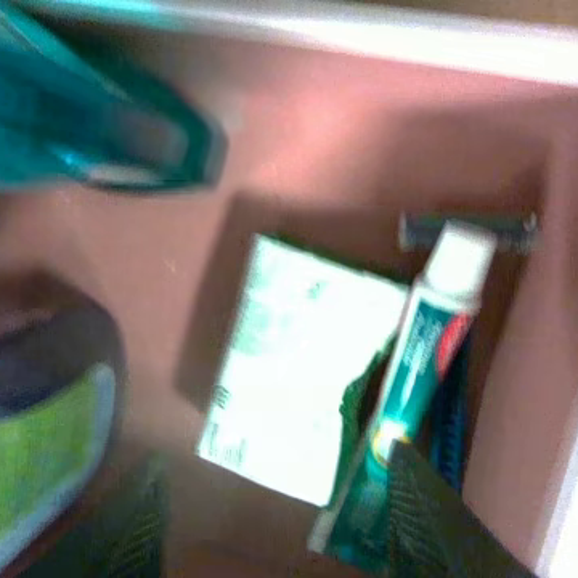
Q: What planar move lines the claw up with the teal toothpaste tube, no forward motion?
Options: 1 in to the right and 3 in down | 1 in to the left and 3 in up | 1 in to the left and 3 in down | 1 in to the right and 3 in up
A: 1 in to the right and 3 in down
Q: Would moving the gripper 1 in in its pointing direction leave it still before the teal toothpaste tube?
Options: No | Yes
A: Yes
